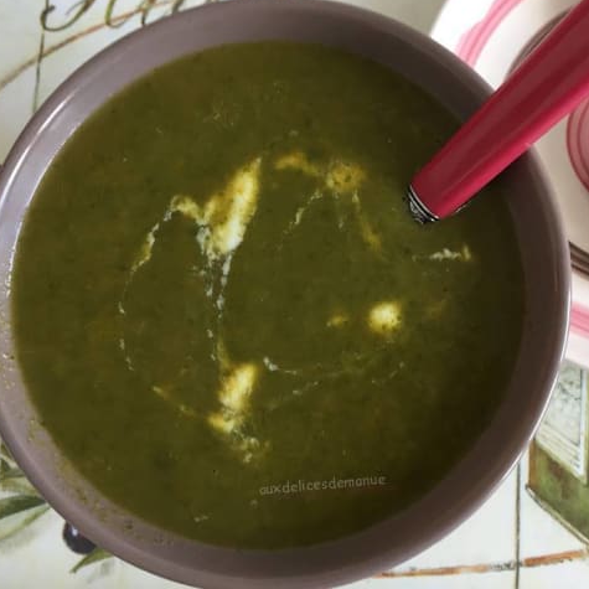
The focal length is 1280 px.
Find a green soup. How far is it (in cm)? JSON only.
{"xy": [262, 299], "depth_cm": 34.5}
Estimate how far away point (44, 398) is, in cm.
34.8
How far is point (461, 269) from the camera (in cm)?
34.5
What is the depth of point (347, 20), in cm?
34.2
